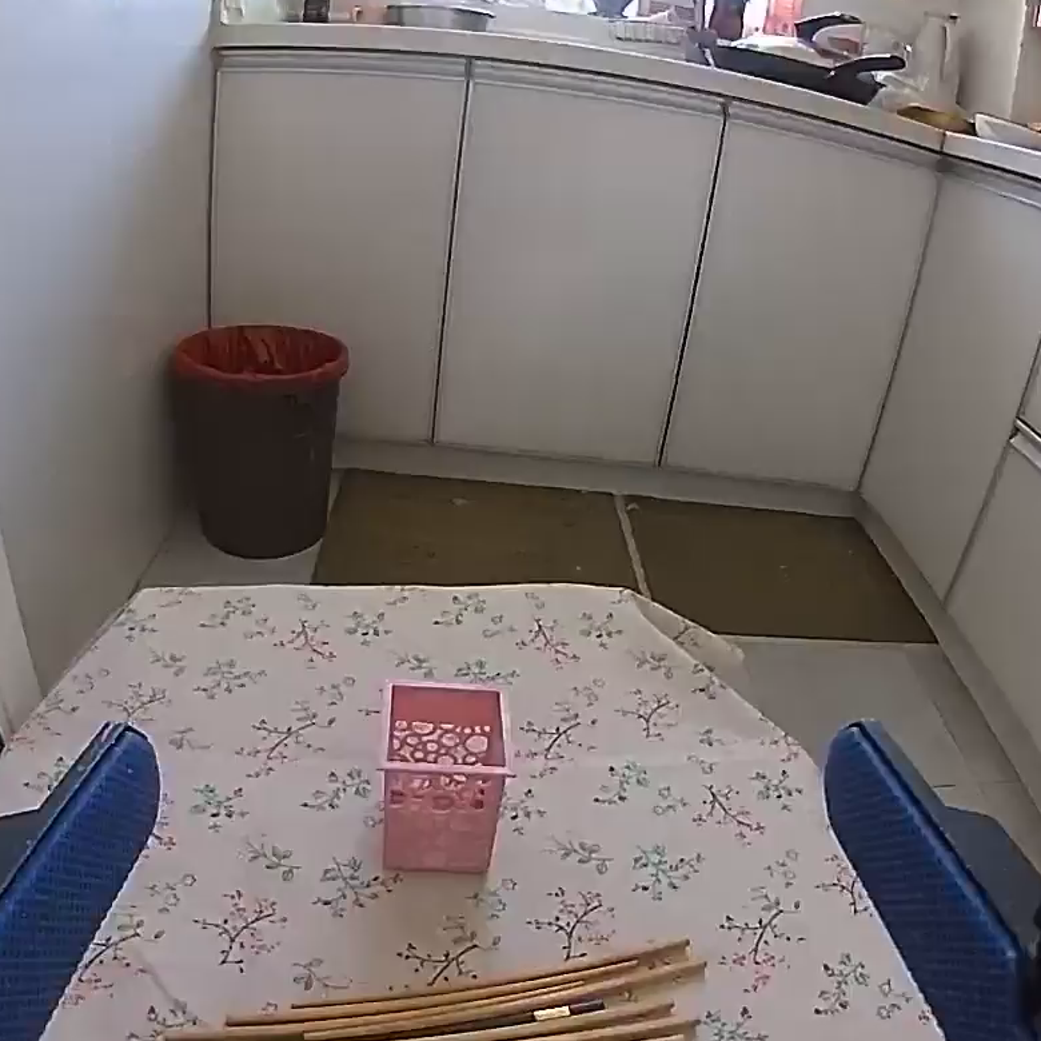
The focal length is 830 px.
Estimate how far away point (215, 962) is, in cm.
40.6
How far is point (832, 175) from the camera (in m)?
1.202
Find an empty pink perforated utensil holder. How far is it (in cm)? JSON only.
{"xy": [442, 776], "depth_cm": 44.3}
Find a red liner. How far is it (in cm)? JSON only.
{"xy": [262, 353], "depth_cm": 128.1}
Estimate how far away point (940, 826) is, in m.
0.086
